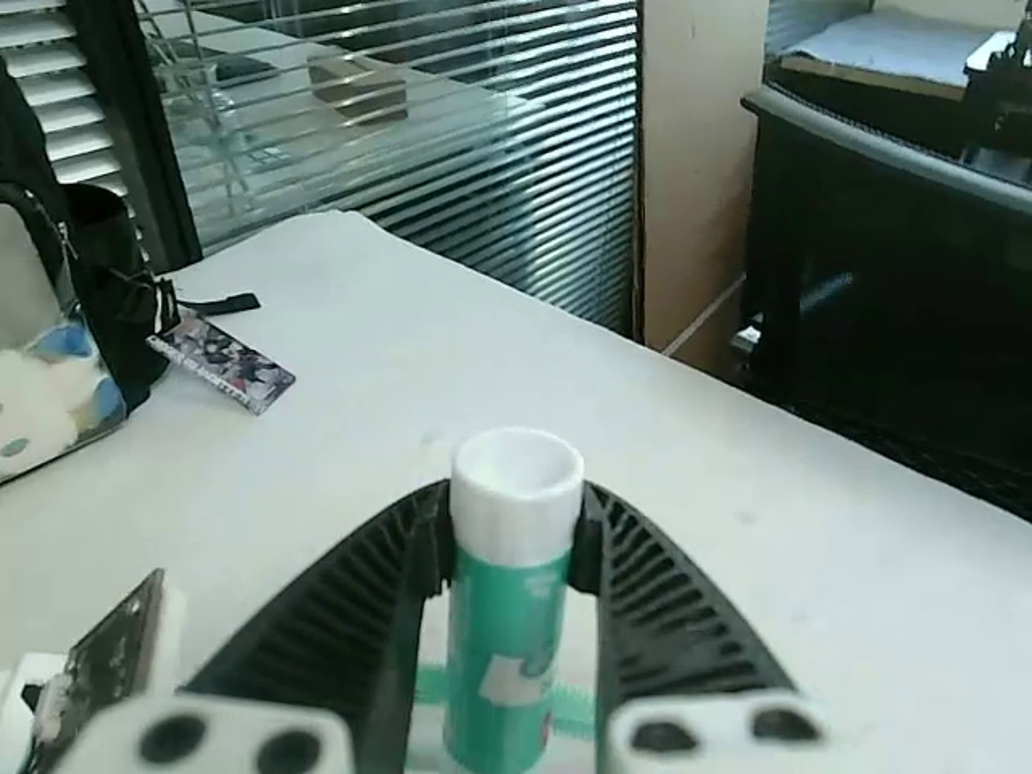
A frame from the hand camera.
Please estimate the real-world length of the tag near column 226, row 363, taking its longest visible dimension. Tell me briefly. Answer: Around 0.097m, longest side.
I'm curious how wide the tag near column 226, row 363 is. Tell me briefly. Answer: The tag near column 226, row 363: about 0.039m.
Which object, the tag near column 226, row 363 or the dark bag near column 66, row 308, has more distance to the camera? Answer in a sentence. Answer: That's the tag.
